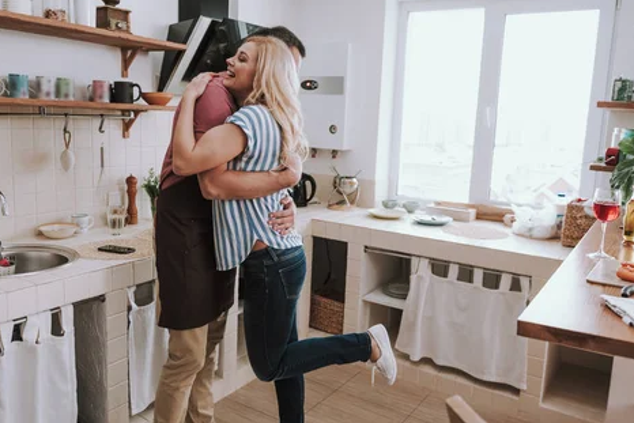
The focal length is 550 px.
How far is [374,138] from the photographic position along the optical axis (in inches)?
135

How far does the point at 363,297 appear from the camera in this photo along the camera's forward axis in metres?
2.98

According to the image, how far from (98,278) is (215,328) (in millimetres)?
470

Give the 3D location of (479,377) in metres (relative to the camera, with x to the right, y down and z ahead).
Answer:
(0.77, 0.79, 2.63)

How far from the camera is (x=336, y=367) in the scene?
300 cm

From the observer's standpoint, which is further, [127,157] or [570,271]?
[127,157]

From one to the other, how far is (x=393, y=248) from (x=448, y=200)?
2.56ft

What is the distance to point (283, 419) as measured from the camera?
6.83 feet

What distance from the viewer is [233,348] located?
2.63m

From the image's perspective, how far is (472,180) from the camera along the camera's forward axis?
10.8 ft

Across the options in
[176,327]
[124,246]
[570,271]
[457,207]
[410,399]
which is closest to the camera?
[570,271]

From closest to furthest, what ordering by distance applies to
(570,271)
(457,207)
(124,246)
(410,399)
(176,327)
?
1. (570,271)
2. (176,327)
3. (124,246)
4. (410,399)
5. (457,207)

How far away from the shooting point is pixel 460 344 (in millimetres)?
2694

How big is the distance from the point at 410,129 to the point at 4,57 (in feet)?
7.42

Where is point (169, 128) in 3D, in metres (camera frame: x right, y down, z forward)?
(-0.78, -0.44, 2.94)

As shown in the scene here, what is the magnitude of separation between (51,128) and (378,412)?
1921 millimetres

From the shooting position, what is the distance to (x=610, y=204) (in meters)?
1.60

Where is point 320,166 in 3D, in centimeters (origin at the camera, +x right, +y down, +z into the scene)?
(2, -30, 368)

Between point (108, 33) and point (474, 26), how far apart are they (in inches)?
80.3

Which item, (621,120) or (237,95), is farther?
(621,120)

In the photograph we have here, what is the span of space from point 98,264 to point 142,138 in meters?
0.96

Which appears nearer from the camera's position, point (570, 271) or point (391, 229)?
point (570, 271)

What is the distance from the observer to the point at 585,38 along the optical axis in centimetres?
288
